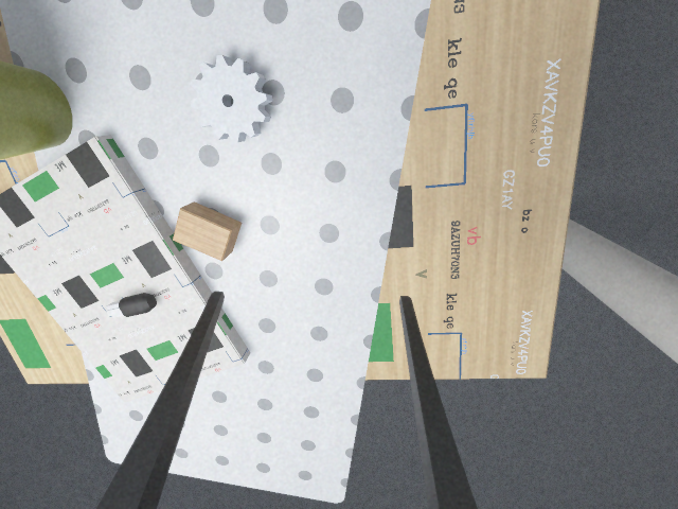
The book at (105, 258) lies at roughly 28.0 cm from the camera.
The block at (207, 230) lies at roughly 25.3 cm from the camera.
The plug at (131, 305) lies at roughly 27.8 cm from the camera.
